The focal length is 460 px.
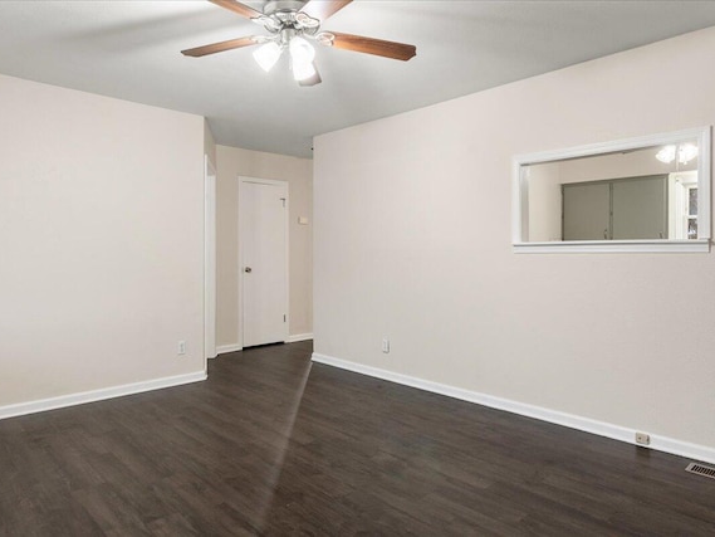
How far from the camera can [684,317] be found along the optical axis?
9.43 feet

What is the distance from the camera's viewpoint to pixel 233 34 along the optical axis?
2807mm

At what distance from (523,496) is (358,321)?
8.82ft

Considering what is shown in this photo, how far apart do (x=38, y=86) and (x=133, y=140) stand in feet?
2.55

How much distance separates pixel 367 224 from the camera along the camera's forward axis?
478cm

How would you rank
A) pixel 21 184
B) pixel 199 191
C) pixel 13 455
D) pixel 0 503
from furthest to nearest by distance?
pixel 199 191 > pixel 21 184 > pixel 13 455 > pixel 0 503

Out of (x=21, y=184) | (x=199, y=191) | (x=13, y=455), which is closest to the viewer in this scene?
(x=13, y=455)

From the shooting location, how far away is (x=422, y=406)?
3.78 m

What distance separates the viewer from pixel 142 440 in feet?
9.93

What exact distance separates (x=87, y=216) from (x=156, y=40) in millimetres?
1716

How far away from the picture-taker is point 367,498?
236cm

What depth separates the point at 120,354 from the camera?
399 cm

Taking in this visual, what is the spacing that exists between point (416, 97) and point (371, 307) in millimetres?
2046

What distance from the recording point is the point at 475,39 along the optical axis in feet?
9.46

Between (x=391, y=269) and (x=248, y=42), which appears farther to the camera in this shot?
(x=391, y=269)

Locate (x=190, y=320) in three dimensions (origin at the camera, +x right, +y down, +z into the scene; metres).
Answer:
(-1.63, 0.50, 4.47)

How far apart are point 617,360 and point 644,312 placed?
1.18ft

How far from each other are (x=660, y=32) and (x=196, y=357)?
4406mm

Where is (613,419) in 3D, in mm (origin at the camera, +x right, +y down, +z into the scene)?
(1710, 1008, 3150)

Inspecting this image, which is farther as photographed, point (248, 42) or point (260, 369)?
point (260, 369)

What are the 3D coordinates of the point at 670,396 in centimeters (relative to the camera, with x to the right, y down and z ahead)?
(193, 79, 292)

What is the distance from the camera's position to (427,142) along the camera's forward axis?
4.23 metres

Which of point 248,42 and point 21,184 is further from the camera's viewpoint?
point 21,184
